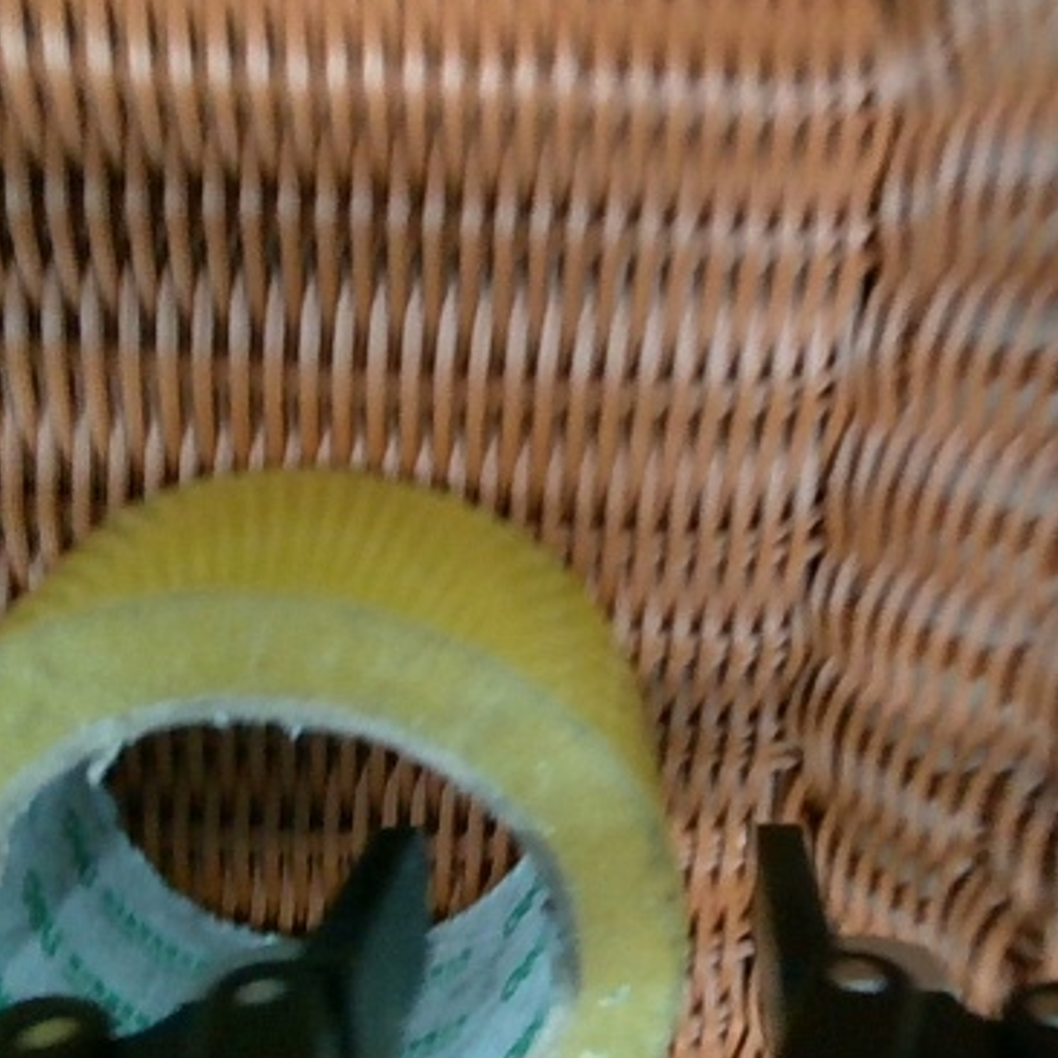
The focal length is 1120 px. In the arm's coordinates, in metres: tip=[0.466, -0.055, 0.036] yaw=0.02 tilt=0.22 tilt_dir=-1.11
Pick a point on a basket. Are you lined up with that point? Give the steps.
Basket: at (842, 198)
Going straight down, the gripper lands at: (586, 882)
Offset right in the picture ≈ 0.043 m
Offset up in the picture ≈ 0.094 m
Picture right, in the arm's axes = (cos(yaw), sin(yaw)) = (cos(0.02), sin(0.02)) = (1.000, 0.020)
Picture up, in the arm's axes = (-sin(yaw), cos(yaw)) = (-0.020, 1.000)
Move = offset right × picture right + offset up × picture up = 0.043 × (1.000, 0.020) + 0.094 × (-0.020, 1.000) = (0.041, 0.095) m
Goal = tip + move = (0.466, -0.055) + (0.041, 0.095) = (0.507, 0.040) m
Length of the move = √(0.041² + 0.095²) = 0.103 m
Lined up (within 0.02 m)? 0.103 ≥ 0.02, so no
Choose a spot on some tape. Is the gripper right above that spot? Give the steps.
Tape: at (342, 602)
Going straight down, the gripper lands at: (586, 882)
Offset right in the picture ≈ -0.028 m
Offset up in the picture ≈ 0.053 m
Picture right, in the arm's axes = (cos(yaw), sin(yaw)) = (cos(0.02), sin(0.02)) = (1.000, 0.020)
Picture up, in the arm's axes = (-sin(yaw), cos(yaw)) = (-0.020, 1.000)
Move = offset right × picture right + offset up × picture up = -0.028 × (1.000, 0.020) + 0.053 × (-0.020, 1.000) = (-0.029, 0.052) m
Goal = tip + move = (0.466, -0.055) + (-0.029, 0.052) = (0.437, -0.003) m
Length of the move = √((-0.029)² + 0.052²) = 0.060 m
Lined up (within 0.02 m)? 0.060 ≥ 0.02, so no
